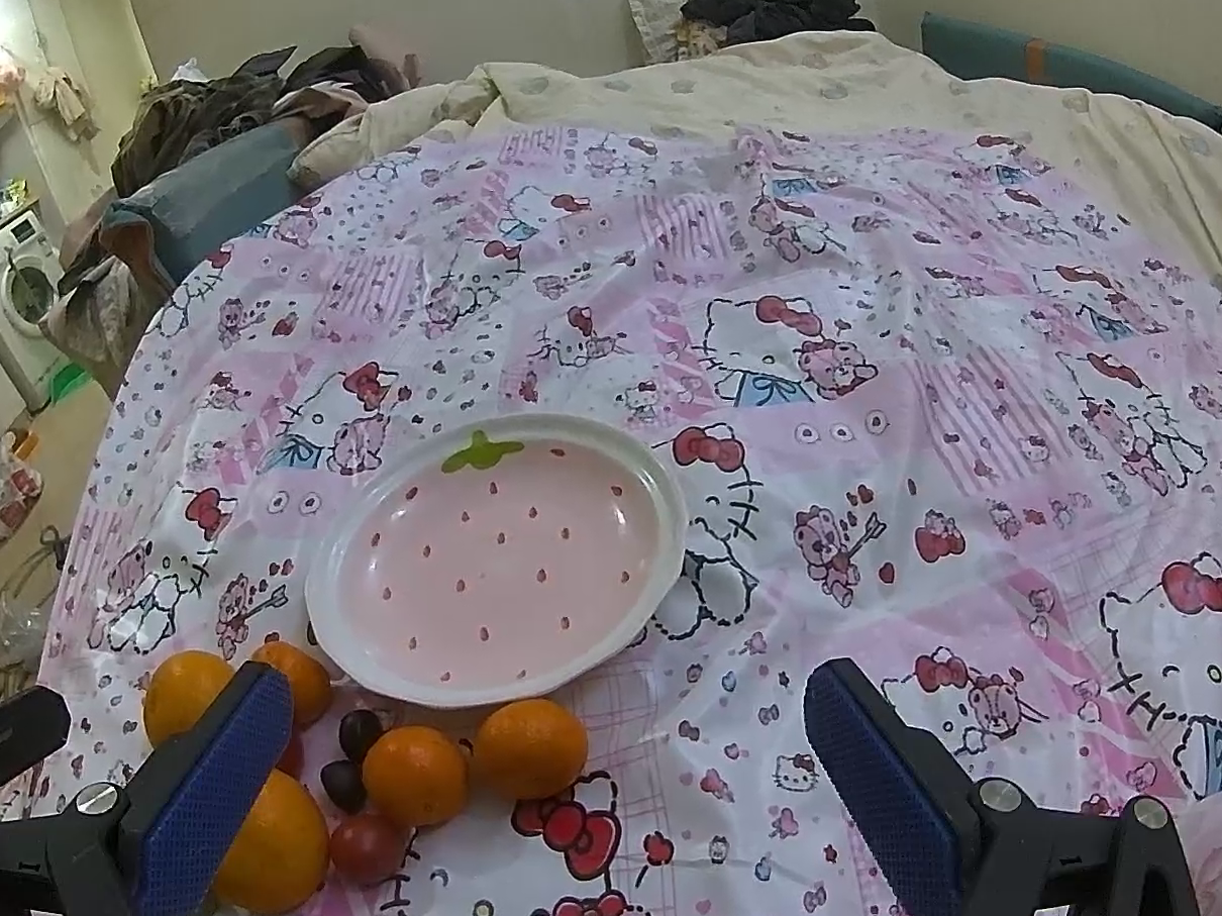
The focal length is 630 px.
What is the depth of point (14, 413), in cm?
190.4
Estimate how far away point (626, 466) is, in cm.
34.3
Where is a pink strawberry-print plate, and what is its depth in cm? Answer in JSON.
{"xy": [342, 566], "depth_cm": 33.4}
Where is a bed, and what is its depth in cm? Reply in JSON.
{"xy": [878, 111], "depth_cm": 80.4}
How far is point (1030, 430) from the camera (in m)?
0.28
